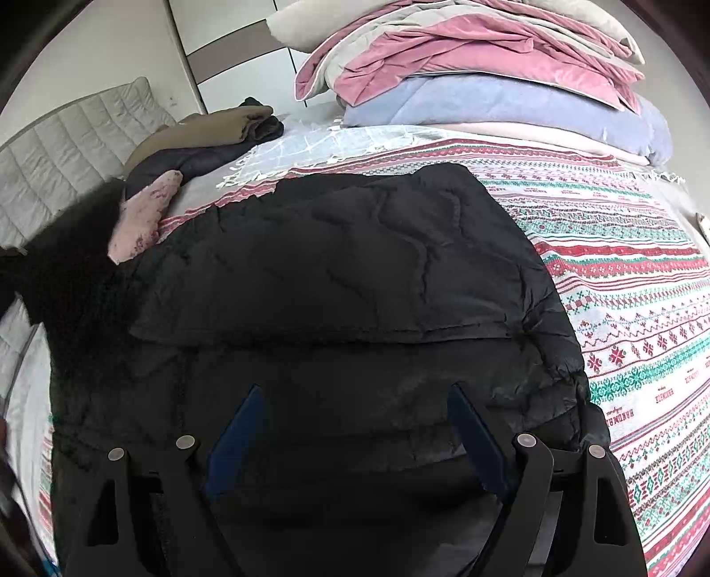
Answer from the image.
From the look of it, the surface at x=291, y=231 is 0.284 m from the camera.
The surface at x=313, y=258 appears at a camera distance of 0.247 m.
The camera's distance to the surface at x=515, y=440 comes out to 0.068 m.
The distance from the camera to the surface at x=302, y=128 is 0.671 m.
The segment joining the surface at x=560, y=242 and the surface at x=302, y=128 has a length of 0.733 m.
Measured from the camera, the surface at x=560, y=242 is 0.236 m away.
